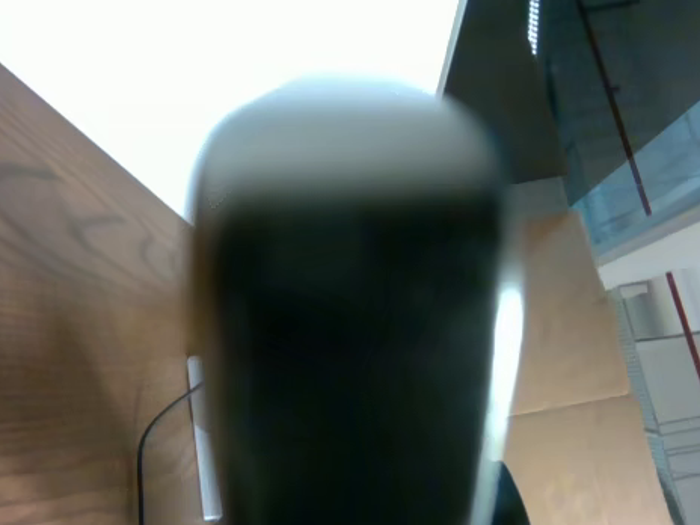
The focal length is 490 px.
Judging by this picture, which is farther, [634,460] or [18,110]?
[634,460]

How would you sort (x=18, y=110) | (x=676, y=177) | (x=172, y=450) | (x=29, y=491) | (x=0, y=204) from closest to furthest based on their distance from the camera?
(x=29, y=491), (x=0, y=204), (x=18, y=110), (x=172, y=450), (x=676, y=177)

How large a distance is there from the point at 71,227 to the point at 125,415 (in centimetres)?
18.6

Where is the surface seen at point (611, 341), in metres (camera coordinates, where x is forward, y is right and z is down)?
(1.068, 0.577, 0.175)

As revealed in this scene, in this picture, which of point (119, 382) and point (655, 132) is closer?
point (119, 382)

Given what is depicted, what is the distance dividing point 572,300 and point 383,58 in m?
0.848

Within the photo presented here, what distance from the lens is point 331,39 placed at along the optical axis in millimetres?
420

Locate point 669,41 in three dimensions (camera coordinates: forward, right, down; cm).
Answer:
(273.3, 181.0, -125.4)

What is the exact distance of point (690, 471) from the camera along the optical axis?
312.5cm

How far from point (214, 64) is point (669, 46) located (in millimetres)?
3191

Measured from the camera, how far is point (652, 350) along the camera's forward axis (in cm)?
336.5

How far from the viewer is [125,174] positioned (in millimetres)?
574

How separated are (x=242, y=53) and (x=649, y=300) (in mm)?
3804

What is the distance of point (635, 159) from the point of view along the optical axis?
3.049 metres

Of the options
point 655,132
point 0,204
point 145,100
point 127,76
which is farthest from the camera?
point 655,132

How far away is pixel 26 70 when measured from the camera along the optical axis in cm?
38.8

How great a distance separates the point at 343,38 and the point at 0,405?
1.223 ft

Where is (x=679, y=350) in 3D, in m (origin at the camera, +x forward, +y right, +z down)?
(3.319, 2.271, 0.608)

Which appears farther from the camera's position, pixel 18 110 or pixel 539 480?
pixel 539 480

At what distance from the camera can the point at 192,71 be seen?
1.405ft

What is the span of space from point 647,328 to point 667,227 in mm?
1544

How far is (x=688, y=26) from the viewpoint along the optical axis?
2629mm

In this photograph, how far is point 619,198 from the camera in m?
3.172
